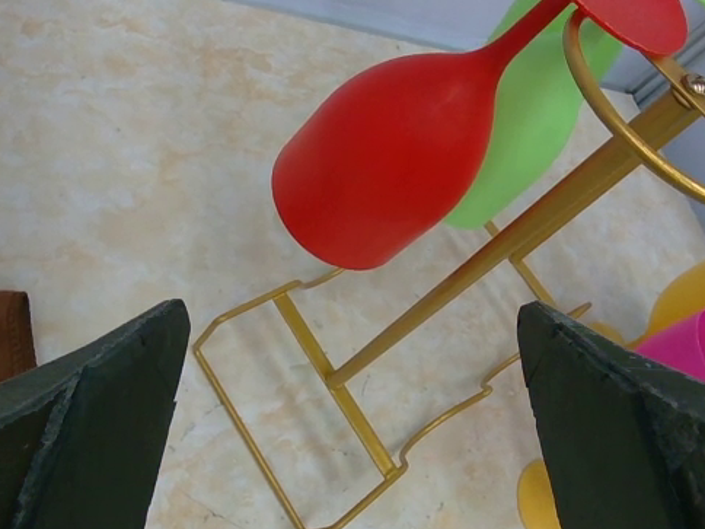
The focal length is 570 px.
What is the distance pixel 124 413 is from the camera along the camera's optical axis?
0.111m

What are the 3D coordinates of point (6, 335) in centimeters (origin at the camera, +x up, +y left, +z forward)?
(-4.3, 20.9, 34.2)

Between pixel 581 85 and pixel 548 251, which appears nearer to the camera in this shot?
pixel 581 85

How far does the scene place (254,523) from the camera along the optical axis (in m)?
0.374

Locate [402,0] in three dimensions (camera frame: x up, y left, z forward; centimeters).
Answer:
(32.5, -6.2, 68.8)

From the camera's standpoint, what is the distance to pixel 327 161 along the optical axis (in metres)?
0.243

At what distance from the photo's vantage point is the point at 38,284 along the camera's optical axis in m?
0.381

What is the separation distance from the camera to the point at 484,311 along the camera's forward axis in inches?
21.53

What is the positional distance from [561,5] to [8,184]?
0.386 m

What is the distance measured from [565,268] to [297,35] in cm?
39.0

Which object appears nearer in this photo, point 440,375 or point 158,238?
point 158,238

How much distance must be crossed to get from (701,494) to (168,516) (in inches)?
13.67

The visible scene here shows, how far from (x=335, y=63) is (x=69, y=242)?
350 millimetres

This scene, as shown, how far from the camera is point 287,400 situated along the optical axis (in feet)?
1.383

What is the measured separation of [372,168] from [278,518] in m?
0.263

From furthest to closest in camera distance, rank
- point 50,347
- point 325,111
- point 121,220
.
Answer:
point 121,220
point 50,347
point 325,111

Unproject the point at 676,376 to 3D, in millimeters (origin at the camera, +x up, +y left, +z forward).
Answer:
(-19, -54, 95)

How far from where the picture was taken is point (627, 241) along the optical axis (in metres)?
0.707

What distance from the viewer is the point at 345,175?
0.238 metres

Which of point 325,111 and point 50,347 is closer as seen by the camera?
point 325,111

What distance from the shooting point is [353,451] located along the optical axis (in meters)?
0.426

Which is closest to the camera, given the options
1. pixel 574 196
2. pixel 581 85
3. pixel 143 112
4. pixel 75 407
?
pixel 75 407

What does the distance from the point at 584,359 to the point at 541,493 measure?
426mm
